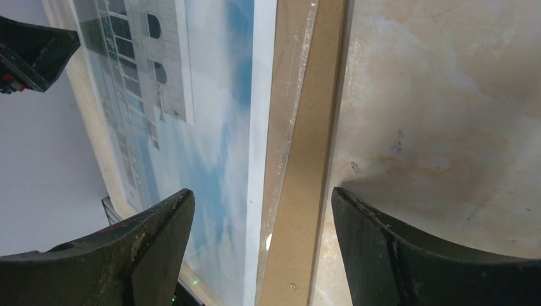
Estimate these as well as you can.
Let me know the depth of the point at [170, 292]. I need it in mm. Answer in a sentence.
The point at [170, 292] sits 113 mm from the camera.
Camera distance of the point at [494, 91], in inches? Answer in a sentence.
The distance between the lens and the point at [494, 91] is 3.5 in.
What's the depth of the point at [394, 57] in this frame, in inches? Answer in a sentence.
The point at [394, 57] has a depth from the camera of 4.1 in.
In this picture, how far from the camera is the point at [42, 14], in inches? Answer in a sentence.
The distance from the camera to the point at [42, 14] is 16.9 in.
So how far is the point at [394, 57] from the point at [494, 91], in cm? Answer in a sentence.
As the crow flies, the point at [394, 57] to the point at [494, 91] is 3.5 cm.
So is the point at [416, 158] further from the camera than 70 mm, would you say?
Yes.
